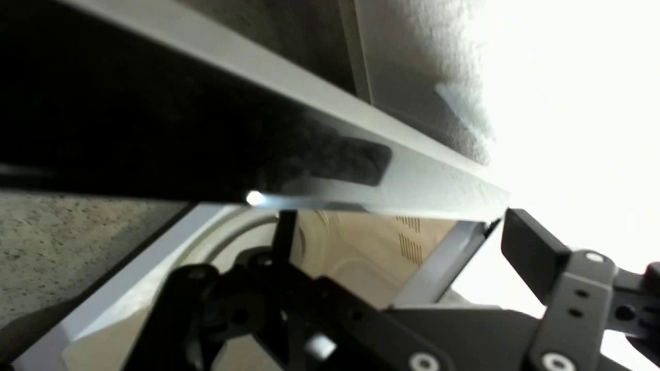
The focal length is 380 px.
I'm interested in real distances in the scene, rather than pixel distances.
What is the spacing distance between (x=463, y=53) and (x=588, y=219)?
175 millimetres

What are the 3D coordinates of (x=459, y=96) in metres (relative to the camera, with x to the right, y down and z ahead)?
(0.107, -0.076, 0.318)

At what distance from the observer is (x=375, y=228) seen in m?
0.557

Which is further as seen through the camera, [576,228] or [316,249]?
[316,249]

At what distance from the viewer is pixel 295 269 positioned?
0.110 meters

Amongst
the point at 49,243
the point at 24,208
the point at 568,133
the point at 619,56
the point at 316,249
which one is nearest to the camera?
the point at 619,56

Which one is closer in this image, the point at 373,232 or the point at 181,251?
the point at 181,251

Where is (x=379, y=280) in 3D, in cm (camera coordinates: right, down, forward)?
(7.6, 15.3, 61.7)

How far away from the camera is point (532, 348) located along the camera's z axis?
73 mm

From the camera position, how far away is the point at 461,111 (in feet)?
1.080

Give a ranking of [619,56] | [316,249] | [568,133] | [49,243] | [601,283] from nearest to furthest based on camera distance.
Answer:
1. [601,283]
2. [619,56]
3. [568,133]
4. [49,243]
5. [316,249]

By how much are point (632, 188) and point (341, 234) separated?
39.4cm

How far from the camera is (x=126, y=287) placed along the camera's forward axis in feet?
1.190

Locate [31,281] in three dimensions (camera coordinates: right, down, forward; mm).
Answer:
(-272, 86, 342)

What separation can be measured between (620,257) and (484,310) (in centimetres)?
30.5

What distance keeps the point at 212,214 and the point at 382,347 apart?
354 mm

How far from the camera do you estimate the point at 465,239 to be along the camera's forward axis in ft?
1.029

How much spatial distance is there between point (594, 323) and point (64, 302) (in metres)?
0.443

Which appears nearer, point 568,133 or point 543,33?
point 543,33

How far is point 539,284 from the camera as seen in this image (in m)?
0.134

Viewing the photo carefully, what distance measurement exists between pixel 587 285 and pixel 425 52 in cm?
25.2

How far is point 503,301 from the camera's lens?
0.528m

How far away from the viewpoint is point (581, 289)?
0.310 feet
